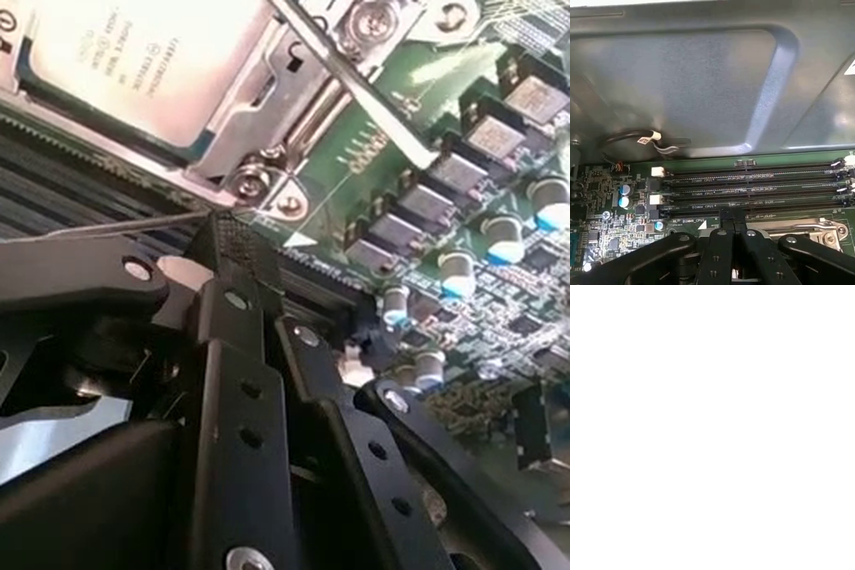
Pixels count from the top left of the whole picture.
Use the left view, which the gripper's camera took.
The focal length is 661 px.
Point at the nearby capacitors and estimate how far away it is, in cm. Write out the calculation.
Location: (507, 237)
Endpoints: (503, 215), (503, 264)
Apparent size = 264 - 215 = 49 px
True size: about 1.1 cm
Depth = focal length * true size / apparent size = 661 * 1.1 / 49 = 14.8 cm
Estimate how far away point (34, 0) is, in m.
0.123
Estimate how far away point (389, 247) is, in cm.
15.5
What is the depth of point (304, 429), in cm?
10.1
